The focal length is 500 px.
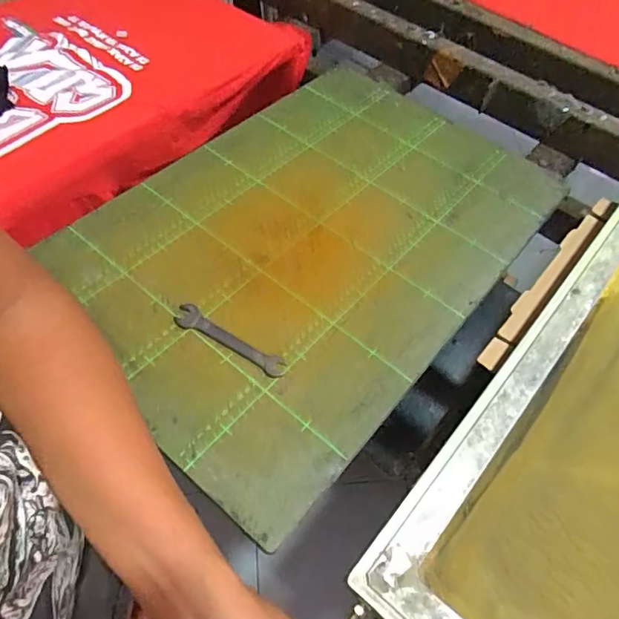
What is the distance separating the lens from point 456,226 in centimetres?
60.9

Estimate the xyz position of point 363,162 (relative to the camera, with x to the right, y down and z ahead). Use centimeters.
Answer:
(7.0, -19.3, 66.0)

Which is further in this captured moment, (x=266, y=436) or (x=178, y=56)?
(x=178, y=56)

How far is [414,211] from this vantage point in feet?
2.024

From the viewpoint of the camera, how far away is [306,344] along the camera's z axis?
1.641 ft

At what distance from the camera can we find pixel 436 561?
0.388m

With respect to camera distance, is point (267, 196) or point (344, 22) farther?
point (344, 22)

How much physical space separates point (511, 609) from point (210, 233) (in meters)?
0.453

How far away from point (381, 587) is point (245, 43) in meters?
0.755

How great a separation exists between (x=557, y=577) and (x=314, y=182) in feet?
1.563

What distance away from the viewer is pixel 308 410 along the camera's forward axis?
461mm

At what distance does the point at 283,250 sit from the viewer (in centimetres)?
56.6

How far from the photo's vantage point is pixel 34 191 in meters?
0.636

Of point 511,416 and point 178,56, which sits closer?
point 511,416

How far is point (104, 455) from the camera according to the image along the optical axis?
0.312m

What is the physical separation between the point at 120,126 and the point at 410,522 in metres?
0.598

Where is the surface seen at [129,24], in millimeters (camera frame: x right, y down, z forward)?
(-282, -445, 789)

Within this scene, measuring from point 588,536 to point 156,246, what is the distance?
1.599ft

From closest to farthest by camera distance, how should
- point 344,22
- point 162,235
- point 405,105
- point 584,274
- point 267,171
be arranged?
point 584,274 → point 162,235 → point 267,171 → point 405,105 → point 344,22

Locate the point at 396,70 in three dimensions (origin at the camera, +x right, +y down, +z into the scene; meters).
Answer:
(0.146, -0.398, 0.841)

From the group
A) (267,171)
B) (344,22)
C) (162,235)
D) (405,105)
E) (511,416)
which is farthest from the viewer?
(344,22)

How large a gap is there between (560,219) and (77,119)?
26.38 inches

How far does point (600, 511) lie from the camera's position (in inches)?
15.97
